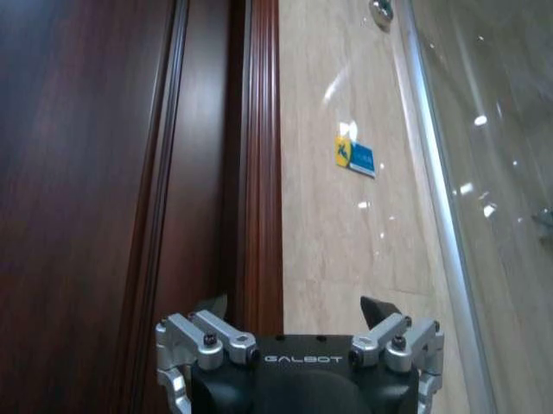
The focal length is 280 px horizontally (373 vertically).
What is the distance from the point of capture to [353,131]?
26.88 inches

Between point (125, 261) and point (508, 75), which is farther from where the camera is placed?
point (508, 75)

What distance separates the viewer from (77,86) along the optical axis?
0.51 meters

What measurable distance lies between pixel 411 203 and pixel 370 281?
23.8 centimetres

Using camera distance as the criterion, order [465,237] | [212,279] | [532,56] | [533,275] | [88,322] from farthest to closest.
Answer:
1. [532,56]
2. [533,275]
3. [465,237]
4. [212,279]
5. [88,322]

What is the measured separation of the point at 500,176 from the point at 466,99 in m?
0.25

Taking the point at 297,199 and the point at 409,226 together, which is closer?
the point at 297,199

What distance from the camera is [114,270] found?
1.498 ft

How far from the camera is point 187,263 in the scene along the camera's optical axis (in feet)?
1.69

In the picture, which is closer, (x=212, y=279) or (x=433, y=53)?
(x=212, y=279)

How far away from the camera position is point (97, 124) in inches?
19.94

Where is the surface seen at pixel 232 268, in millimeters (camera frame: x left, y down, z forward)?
(83, 75, 491)

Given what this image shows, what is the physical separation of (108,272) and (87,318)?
0.06 meters

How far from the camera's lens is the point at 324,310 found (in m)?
0.50

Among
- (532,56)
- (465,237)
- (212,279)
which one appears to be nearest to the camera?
(212,279)

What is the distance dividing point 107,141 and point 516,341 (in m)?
1.02

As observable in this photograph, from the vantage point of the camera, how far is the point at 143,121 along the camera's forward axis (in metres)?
0.55

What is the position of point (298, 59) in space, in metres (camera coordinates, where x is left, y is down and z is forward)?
(-0.044, -0.269, 0.661)

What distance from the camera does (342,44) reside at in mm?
761

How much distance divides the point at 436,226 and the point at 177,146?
652mm

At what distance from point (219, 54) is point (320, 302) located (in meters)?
0.49

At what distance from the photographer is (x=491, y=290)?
75.0 cm

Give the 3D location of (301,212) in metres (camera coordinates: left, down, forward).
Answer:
(-0.041, 0.002, 0.542)
